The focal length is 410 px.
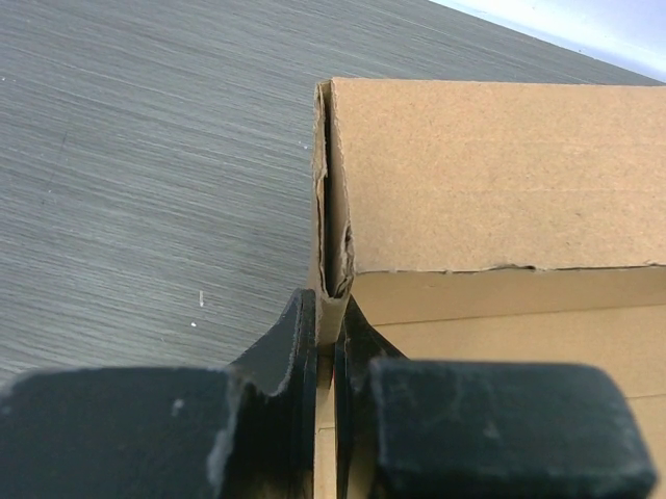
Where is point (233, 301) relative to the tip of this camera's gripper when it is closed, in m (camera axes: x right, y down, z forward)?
(-0.063, 0.015, 0.121)

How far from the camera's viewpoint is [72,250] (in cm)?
26.2

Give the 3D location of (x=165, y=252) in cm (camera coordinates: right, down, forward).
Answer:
(-11.3, 0.0, 27.4)

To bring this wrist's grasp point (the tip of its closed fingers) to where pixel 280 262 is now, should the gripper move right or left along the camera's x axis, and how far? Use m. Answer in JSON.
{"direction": "left", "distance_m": 0.034}

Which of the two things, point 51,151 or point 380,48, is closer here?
point 51,151

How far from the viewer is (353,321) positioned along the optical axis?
0.361 ft

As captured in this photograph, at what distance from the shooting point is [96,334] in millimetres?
246

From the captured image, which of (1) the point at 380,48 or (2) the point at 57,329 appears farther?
(1) the point at 380,48

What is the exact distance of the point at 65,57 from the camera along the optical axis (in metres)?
0.314

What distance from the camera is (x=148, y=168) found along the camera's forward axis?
0.294 meters

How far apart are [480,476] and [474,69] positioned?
440 millimetres

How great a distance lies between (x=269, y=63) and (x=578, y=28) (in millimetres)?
363

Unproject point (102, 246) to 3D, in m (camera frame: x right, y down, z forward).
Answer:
(-0.152, -0.003, 0.267)

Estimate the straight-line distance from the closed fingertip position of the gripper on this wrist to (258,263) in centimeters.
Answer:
14.4

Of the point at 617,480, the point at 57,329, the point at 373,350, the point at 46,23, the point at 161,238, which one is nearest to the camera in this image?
the point at 617,480

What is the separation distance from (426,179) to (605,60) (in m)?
0.473

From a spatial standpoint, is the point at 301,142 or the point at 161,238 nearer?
the point at 161,238

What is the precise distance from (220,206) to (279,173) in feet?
0.173

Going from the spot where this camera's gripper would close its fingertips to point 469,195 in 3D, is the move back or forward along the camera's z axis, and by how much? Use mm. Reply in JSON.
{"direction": "back", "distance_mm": 25}

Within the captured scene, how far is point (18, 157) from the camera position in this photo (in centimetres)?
27.7

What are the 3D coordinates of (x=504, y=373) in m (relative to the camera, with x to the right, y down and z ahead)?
(0.014, 0.010, 0.034)

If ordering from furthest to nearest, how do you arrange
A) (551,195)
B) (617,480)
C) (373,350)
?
(551,195) > (373,350) > (617,480)

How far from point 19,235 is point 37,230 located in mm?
11

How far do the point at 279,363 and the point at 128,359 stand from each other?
0.203m

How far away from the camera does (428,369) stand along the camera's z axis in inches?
1.33

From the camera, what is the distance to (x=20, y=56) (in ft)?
1.005

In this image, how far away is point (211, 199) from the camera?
295 mm
